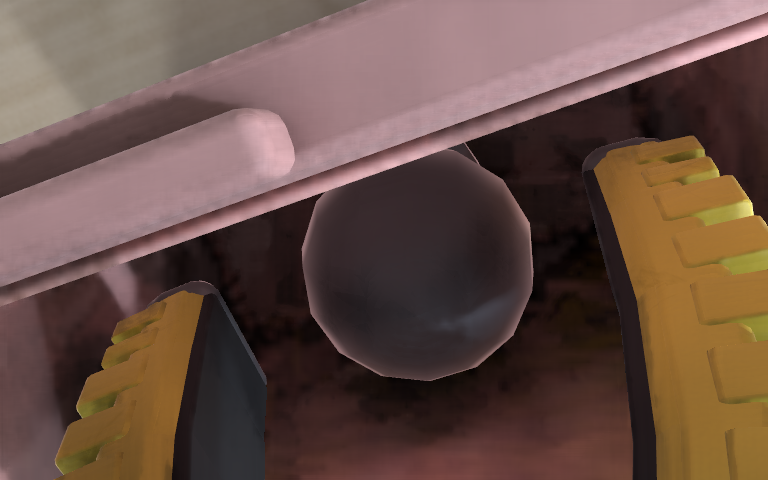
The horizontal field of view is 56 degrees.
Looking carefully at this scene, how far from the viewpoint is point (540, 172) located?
22.9 cm

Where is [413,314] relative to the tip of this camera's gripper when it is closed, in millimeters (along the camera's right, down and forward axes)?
(0, 4, -6)

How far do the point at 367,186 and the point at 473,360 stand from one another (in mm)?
41

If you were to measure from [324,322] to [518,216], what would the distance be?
0.150ft

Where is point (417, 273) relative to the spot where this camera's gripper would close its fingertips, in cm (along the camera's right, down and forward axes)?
(0.1, -0.3, -0.7)

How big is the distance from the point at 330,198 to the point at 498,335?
0.146ft

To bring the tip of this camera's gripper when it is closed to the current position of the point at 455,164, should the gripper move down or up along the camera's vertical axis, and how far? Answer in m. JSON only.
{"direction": "up", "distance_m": 0.025}

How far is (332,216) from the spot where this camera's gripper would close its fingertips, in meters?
0.022

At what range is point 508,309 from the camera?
14.2 centimetres

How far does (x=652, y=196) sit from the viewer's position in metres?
0.109

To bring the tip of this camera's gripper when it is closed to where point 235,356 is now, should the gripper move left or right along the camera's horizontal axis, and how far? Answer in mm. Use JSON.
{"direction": "left", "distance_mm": 34}

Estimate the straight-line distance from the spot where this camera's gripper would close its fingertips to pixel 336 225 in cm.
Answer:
2.0

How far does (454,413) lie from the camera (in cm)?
16.0

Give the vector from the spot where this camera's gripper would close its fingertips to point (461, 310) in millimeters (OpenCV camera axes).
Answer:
(9, 4, -5)

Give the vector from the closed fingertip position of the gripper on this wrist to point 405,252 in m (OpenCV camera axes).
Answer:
(-0.002, -0.007, -0.006)

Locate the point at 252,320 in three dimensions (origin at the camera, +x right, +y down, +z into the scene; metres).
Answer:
(-0.045, 0.028, 0.249)

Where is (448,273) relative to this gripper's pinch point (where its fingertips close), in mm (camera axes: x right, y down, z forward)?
(6, -3, -6)

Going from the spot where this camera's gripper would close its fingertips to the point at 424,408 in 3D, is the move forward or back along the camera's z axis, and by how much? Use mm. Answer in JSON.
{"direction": "forward", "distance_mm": 26}

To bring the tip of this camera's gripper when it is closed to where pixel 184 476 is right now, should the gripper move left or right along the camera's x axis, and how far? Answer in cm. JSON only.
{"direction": "left", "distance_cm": 3.2}

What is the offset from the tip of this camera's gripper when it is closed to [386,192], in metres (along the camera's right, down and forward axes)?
(-0.005, -0.019, 0.001)
